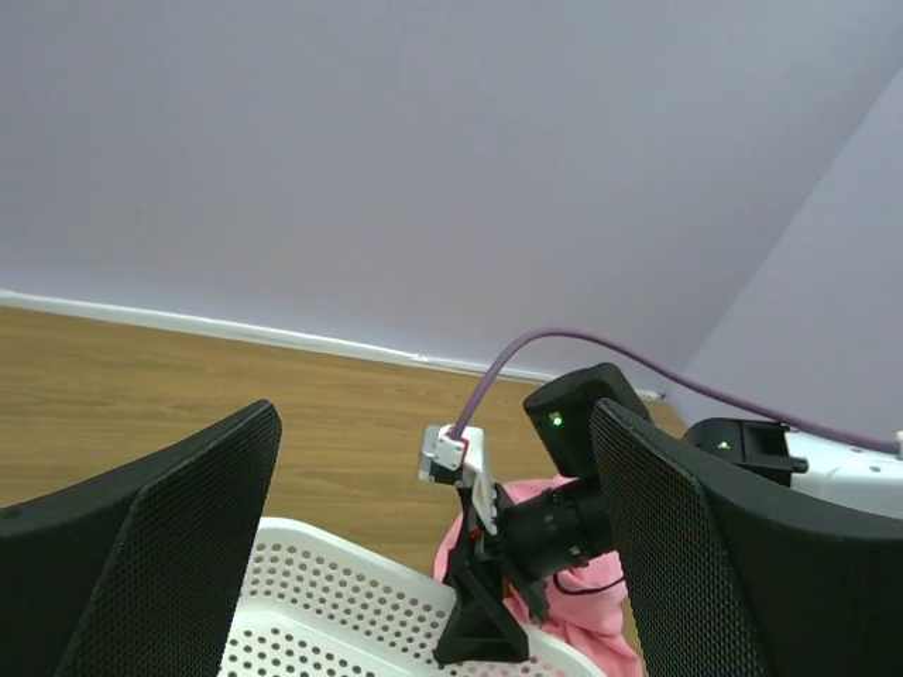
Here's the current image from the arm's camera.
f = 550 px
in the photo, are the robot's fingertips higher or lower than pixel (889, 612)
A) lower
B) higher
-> B
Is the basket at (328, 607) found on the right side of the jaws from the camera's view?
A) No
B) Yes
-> A
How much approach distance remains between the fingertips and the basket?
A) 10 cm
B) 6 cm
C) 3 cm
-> C
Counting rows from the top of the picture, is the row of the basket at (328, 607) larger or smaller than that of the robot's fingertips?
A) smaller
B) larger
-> B
